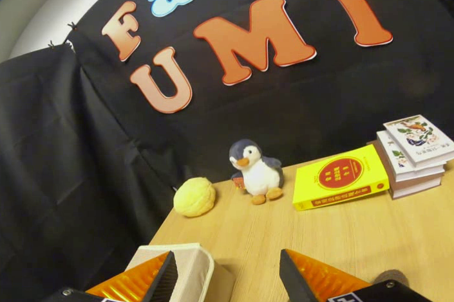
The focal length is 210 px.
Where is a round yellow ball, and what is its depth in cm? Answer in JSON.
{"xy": [193, 200], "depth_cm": 73.6}
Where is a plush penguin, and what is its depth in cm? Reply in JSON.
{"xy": [259, 167], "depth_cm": 65.7}
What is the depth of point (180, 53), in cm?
70.6
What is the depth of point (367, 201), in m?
0.448
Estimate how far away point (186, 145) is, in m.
1.008
